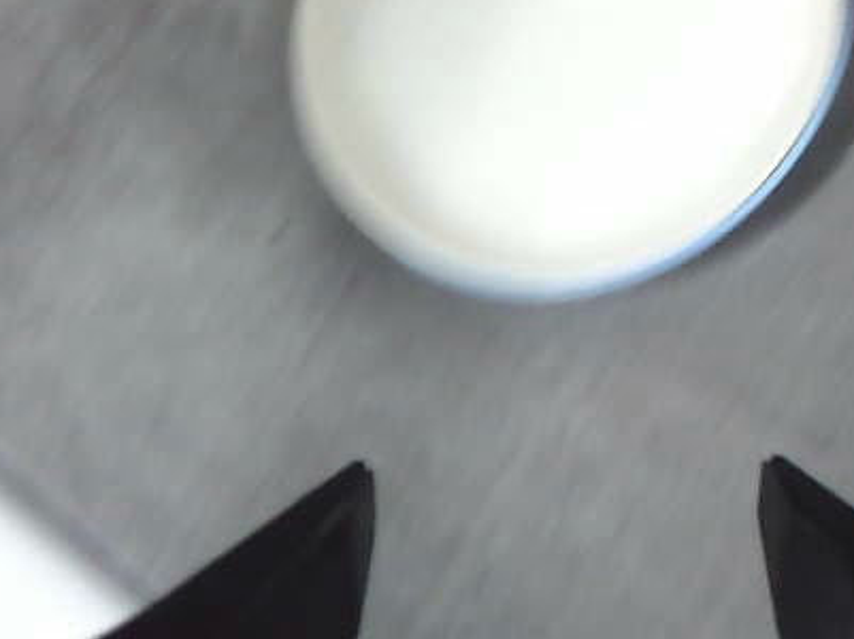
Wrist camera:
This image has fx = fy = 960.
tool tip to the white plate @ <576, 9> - 27.7 centimetres
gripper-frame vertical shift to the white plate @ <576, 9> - up by 2.9 centimetres
